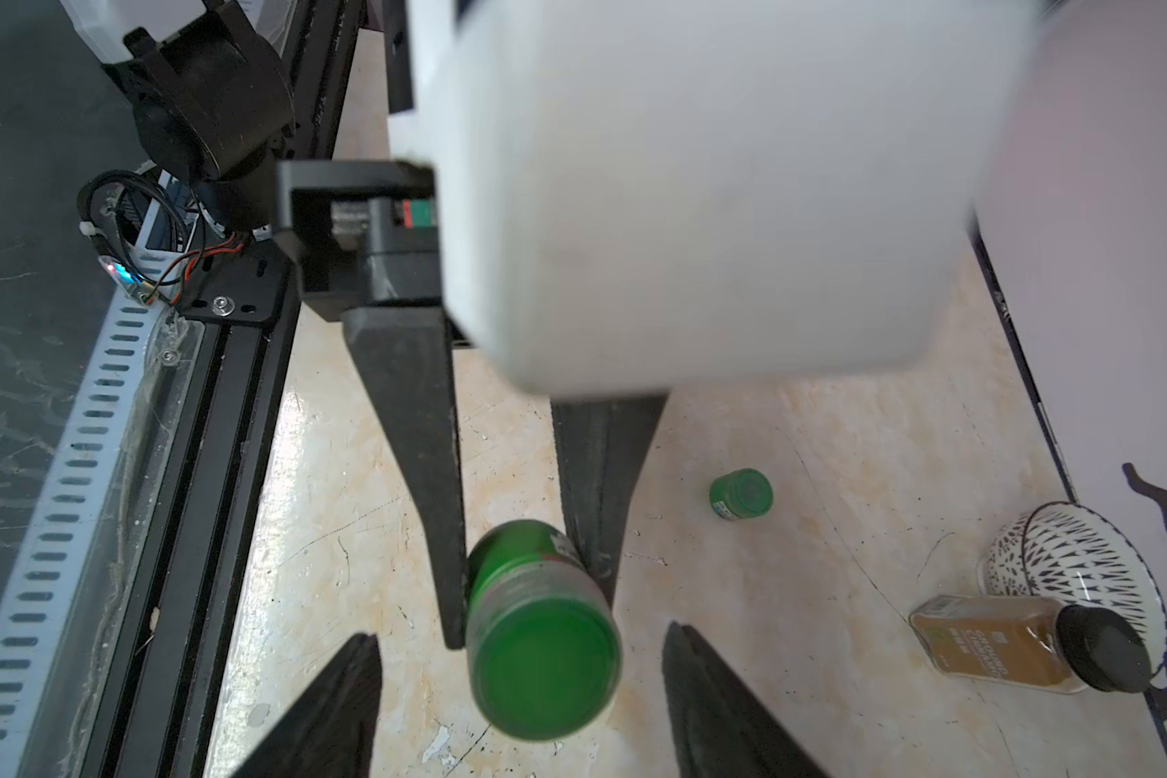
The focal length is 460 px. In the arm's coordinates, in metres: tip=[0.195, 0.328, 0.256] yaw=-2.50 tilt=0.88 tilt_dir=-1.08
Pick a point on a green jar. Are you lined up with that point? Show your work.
Green jar: pixel (542, 629)
Going straight down, the gripper lands at: (522, 656)
Gap right in the picture ≈ 0.004 m
Gap up in the picture ≈ 0.005 m
Picture right, in the arm's axes = (cos(yaw), sin(yaw)) = (cos(-2.50), sin(-2.50)) = (-0.801, -0.598)
Picture up, in the arm's axes = (-sin(yaw), cos(yaw)) = (0.598, -0.801)
Move = gap right · picture right + gap up · picture up = 0.004 · (-0.801, -0.598) + 0.005 · (0.598, -0.801) = (0.000, -0.006) m
New position = tip + move = (0.195, 0.328) + (0.000, -0.006) = (0.195, 0.322) m
Length of the move = √(0.000² + (-0.006)²) = 0.006 m
Lined up (within 0.02 m)? 0.006 < 0.02, so yes
